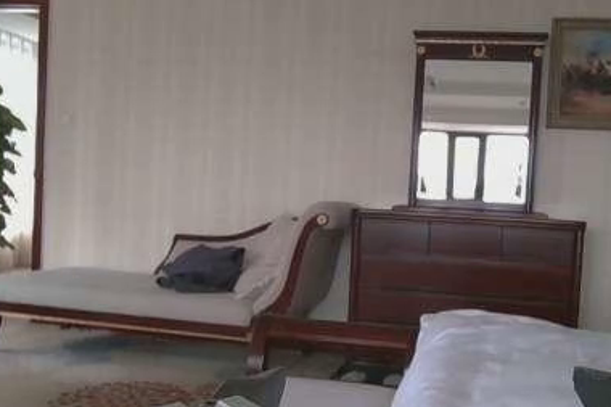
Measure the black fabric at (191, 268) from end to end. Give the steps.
Physical span: about 44.8 cm
Opposite edges: (159, 268), (241, 268)
Apparent span = 241 - 159 = 82 px
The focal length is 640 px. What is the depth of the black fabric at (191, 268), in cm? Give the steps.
Distance = focal length * physical span / apparent span = 640 * 44.8 / 82 = 349.7 cm
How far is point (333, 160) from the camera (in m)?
3.76
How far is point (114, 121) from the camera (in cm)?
395.0
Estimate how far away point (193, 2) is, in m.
3.84
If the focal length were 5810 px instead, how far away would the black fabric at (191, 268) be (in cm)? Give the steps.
Distance = focal length * physical span / apparent span = 5810 * 44.8 / 82 = 3174.2 cm
